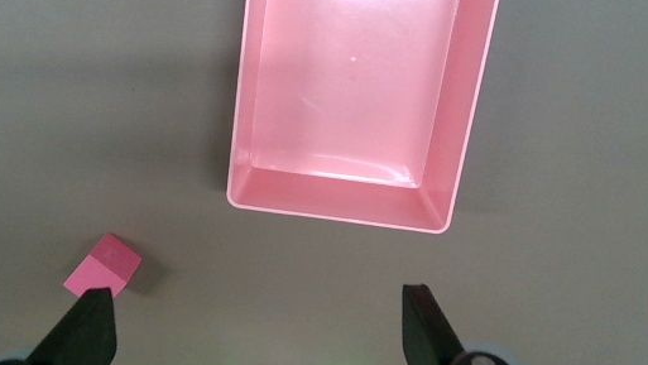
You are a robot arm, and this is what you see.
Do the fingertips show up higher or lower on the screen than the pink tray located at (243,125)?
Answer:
lower
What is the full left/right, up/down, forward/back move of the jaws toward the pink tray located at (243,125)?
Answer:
3.8cm left, 0.3cm up and 38.1cm forward
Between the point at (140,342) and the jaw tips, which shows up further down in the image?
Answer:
the point at (140,342)
